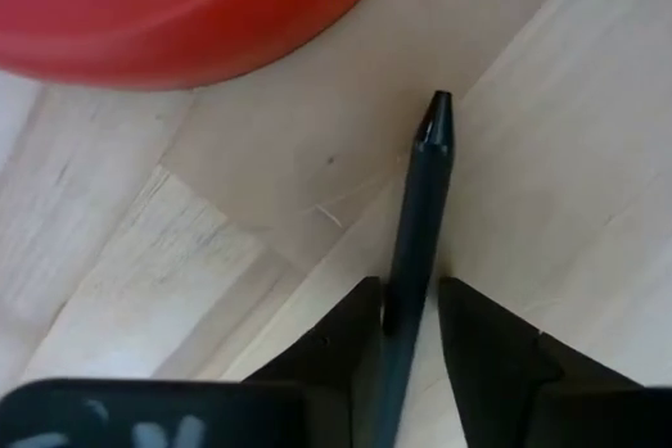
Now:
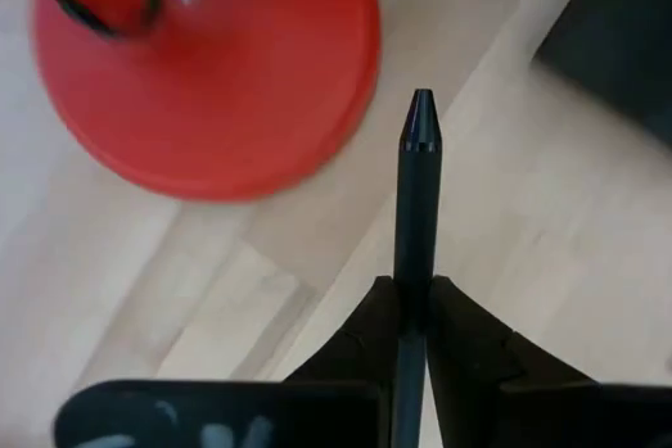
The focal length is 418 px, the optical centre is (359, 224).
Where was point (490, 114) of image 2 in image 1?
out of view
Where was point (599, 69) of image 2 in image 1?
out of view
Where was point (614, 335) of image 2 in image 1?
out of view
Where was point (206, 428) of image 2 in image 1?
on the gripper
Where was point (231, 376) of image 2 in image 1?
[151, 376]
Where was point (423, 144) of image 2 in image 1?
moved
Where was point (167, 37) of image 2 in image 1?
out of view
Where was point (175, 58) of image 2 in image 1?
out of view
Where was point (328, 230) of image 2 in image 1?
[322, 162]
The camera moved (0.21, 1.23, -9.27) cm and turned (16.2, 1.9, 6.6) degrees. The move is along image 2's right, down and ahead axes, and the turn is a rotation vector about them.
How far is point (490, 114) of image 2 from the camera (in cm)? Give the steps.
In image 1: out of view, so can't triangulate
Depth ~ 19.3 cm
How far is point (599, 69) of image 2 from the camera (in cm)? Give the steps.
In image 1: out of view, so can't triangulate
Depth ~ 17.9 cm
